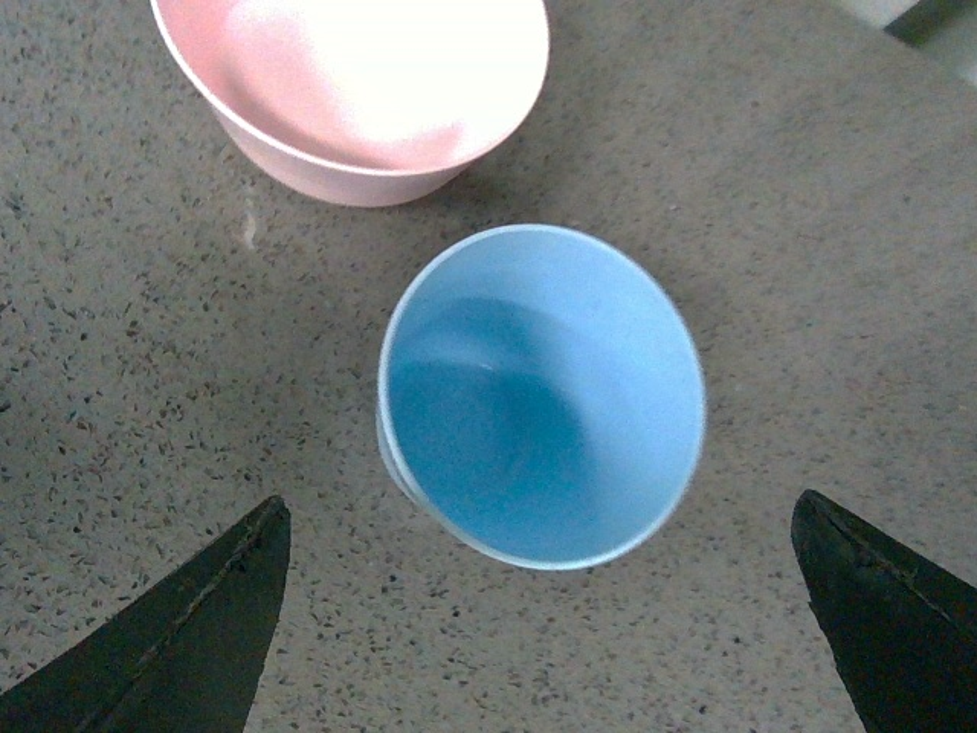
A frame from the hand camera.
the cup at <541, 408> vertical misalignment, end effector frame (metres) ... 0.043 down
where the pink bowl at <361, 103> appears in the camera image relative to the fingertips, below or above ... above
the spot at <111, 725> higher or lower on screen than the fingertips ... lower
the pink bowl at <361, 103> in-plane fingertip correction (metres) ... 0.055 left; 0.045 up
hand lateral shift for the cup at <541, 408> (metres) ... 0.009 right
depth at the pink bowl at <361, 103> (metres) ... 0.220
